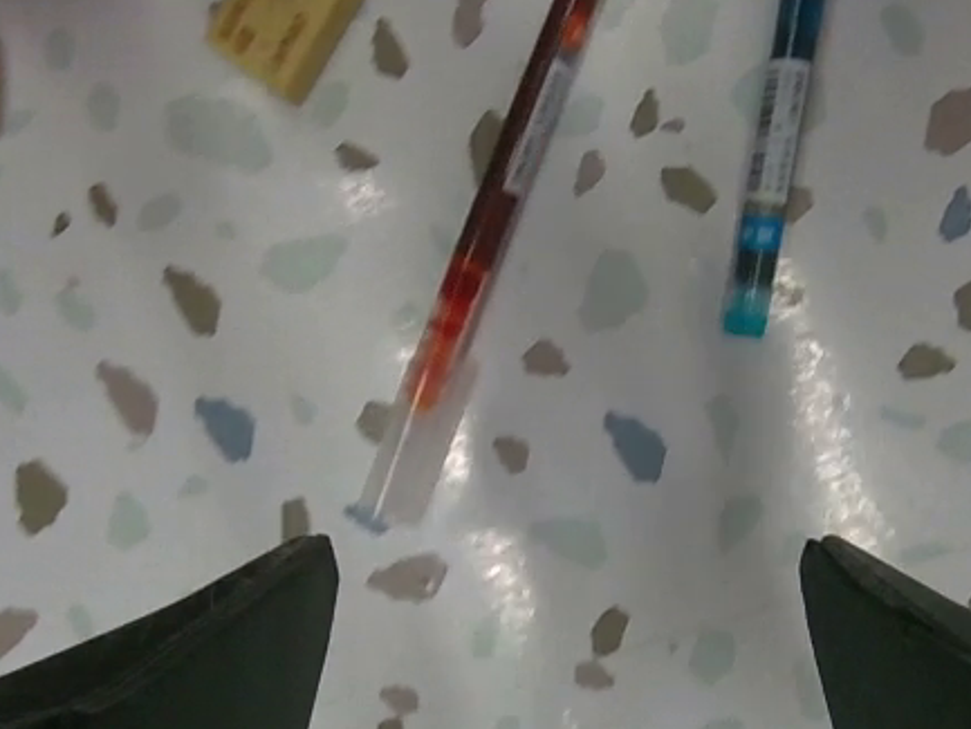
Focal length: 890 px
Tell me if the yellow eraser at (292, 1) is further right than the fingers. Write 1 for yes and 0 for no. 0
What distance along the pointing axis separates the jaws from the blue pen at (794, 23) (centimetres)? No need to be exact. 11 cm
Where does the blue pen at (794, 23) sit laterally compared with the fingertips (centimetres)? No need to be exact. right: 5 cm
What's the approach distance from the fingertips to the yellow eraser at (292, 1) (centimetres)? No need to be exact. 11 cm
